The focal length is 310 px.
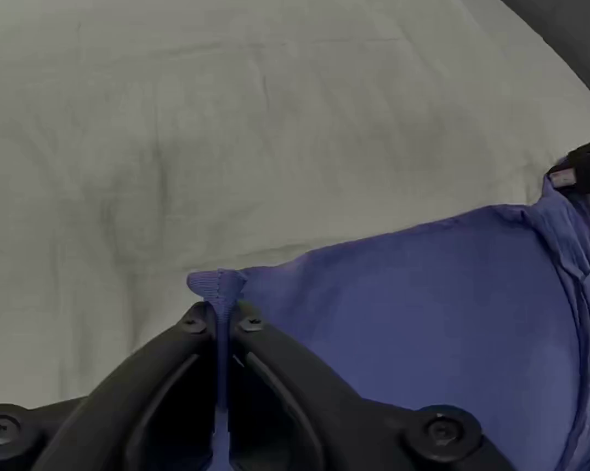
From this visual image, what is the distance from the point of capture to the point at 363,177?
0.24m

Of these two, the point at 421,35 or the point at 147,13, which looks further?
the point at 421,35

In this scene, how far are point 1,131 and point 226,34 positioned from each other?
25.4 cm

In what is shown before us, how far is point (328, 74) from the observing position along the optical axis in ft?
0.94

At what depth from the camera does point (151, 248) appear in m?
0.18

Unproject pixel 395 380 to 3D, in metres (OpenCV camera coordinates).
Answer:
(0.053, 0.073, 0.146)

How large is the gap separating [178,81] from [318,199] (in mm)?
163

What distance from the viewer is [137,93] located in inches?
8.84

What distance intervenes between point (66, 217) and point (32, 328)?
0.08 m

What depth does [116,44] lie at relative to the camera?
9.61 inches

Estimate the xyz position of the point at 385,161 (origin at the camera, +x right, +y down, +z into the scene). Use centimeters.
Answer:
(7.8, -5.9, 25.7)

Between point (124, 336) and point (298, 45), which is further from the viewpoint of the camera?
point (298, 45)

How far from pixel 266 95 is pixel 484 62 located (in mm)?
394

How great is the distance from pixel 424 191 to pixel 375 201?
0.171ft

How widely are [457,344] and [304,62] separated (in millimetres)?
280

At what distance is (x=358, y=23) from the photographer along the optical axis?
13.86 inches

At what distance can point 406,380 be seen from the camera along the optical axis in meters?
0.15

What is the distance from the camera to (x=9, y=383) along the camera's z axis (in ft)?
0.41

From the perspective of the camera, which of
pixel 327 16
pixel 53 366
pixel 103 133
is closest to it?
pixel 53 366

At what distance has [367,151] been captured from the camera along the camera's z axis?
0.26 metres

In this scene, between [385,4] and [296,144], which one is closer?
[296,144]

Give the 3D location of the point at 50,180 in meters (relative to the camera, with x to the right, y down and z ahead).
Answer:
(-0.177, -0.033, 0.177)

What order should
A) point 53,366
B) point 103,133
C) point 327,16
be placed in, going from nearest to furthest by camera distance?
1. point 53,366
2. point 103,133
3. point 327,16
